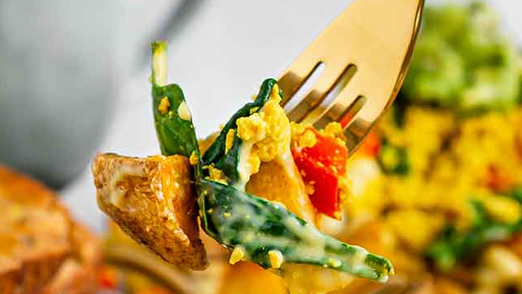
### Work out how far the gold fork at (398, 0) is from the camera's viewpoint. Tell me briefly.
Roughly 26.3 in.

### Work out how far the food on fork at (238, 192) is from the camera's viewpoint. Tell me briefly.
Roughly 25.1 in.

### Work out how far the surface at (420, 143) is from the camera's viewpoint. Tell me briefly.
Roughly 34.6 in.

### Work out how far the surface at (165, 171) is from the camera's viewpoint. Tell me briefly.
Roughly 25.0 in.

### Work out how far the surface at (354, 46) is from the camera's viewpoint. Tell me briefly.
Roughly 26.5 in.

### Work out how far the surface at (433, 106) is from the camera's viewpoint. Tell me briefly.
Roughly 35.2 in.

